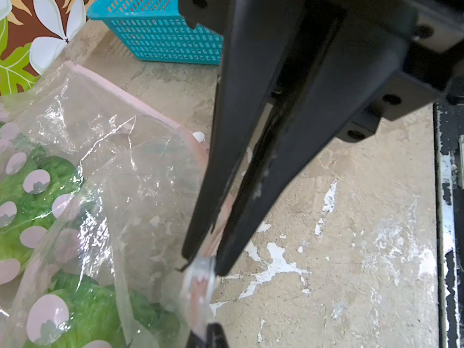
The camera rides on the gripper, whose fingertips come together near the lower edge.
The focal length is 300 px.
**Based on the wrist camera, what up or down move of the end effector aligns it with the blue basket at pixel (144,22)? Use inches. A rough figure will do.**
3 in up

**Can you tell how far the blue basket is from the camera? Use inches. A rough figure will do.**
18 in

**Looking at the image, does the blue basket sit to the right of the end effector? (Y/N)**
N

